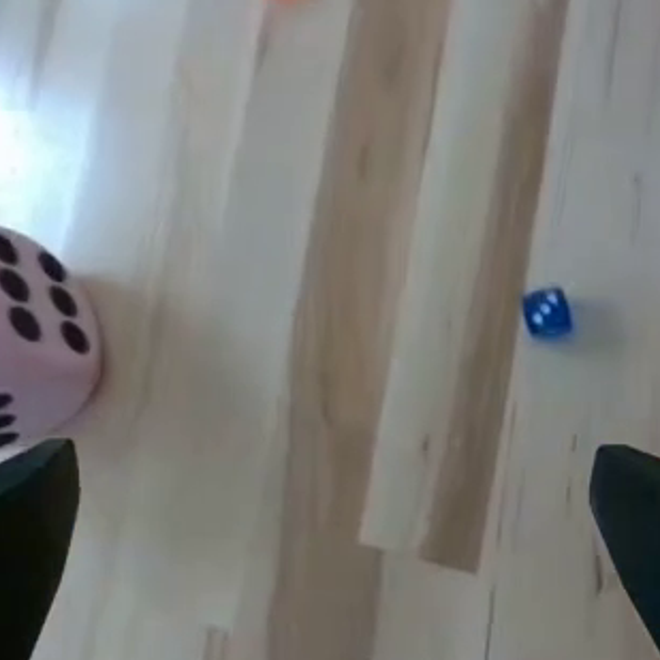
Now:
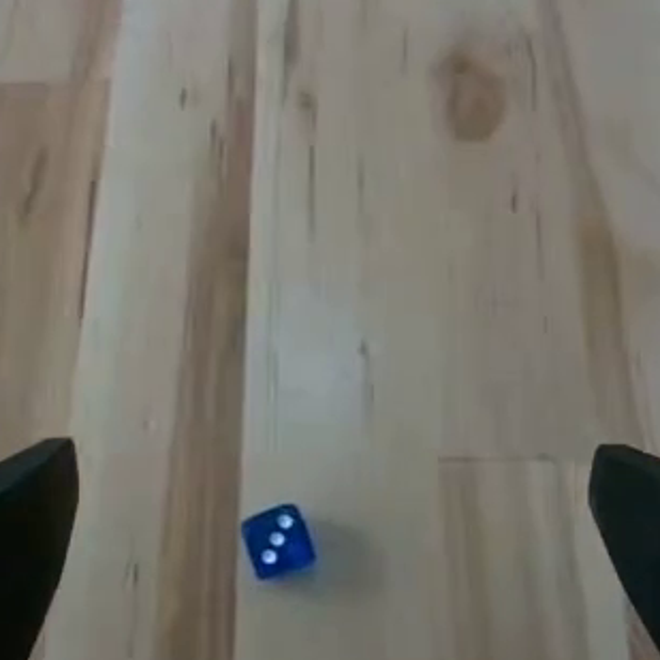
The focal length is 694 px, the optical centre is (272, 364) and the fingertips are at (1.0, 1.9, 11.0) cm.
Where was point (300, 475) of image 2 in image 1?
[571, 268]
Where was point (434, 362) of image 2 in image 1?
out of view
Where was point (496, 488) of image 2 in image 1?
out of view
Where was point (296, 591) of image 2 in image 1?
[557, 348]
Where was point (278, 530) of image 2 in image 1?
[547, 303]
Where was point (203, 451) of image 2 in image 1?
[503, 249]
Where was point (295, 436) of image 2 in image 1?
[572, 241]
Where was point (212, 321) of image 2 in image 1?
[518, 161]
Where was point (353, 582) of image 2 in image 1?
[601, 344]
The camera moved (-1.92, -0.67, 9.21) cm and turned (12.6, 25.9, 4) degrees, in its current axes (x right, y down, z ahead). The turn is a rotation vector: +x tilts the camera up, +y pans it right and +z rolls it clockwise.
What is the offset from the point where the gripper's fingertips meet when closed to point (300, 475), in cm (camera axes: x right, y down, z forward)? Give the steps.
Match in image 1: (571, 268)
Lens distortion: small
Without the rotation = (571, 268) rotated by (-12.6, -25.9, -4) degrees = (237, 417)
Shift in x = 237 - 300 = -63 px
Pixels from centre = 237 - 272 = -35 px
Depth = (focal length * move right - pixels from centre * move ahead) / shift = (694 * (-1.92) - (-35) * 9.21) / (-63) = (-1332.48 - (-322.35)) / (-63) = -1010.13 / (-63) = 16.0 cm
Right of the camera = (x - centre x) * depth / focal length = (300 - 272) * 16.0 / 694 = 0.6 cm
Down from the camera = (y - centre y) * depth / focal length = (475 - 364) * 16.0 / 694 = 2.6 cm
From the fingertips = (right, down, depth) - fingertips = (0.6, 2.6, 16.0) - (1.0, 1.9, 11.0) = (-0.4, 0.7, 5.0) cm
If I closed now, would that point be between the fingertips? no
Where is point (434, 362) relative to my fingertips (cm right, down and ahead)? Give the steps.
Match in image 1: out of view, so can't triangulate
Depth ~ 17.8 cm
Right of the camera = (x - centre x) * depth / focal length = (434 - 272) * 17.8 / 694 = 4.2 cm
Down from the camera = (y - centre y) * depth / focal length = (362 - 364) * 17.8 / 694 = -0.1 cm
From the fingertips = (right, down, depth) - fingertips = (4.2, -0.1, 17.8) - (1.0, 1.9, 11.0) = (3.2, -2.0, 6.8) cm
If I closed now, would that point be between the fingertips? no
